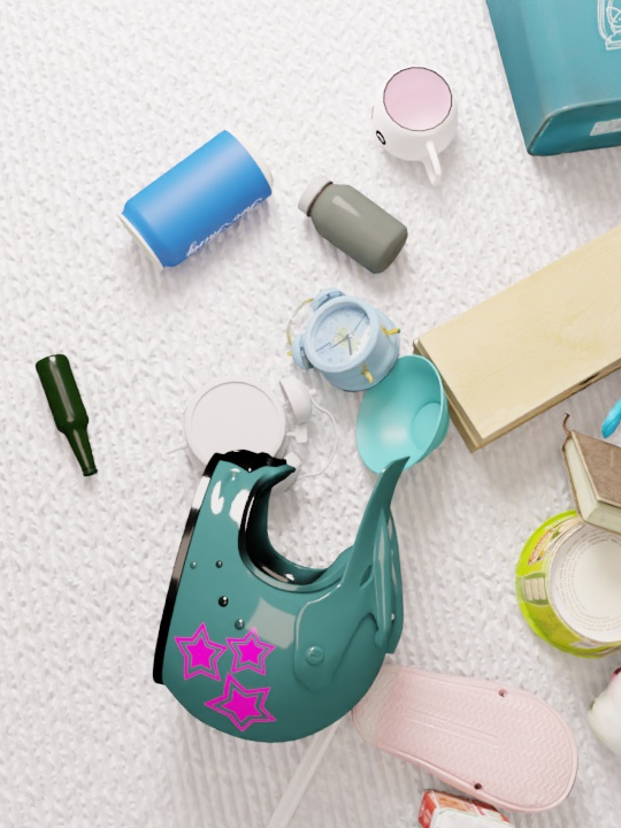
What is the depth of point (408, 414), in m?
1.01
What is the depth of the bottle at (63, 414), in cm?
103.5
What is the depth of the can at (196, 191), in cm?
105.8
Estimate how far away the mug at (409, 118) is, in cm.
108.9
